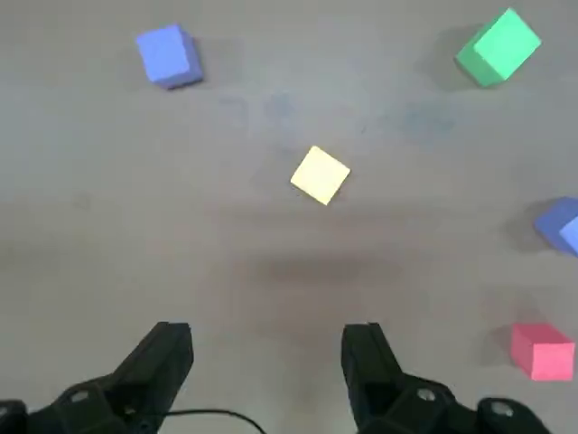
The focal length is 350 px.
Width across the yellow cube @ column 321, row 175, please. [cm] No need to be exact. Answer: around 6 cm
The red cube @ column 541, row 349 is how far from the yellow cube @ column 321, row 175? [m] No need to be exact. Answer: around 0.42 m
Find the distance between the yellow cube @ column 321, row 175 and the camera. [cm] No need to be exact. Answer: around 48 cm
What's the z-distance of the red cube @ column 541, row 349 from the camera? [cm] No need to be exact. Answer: around 52 cm
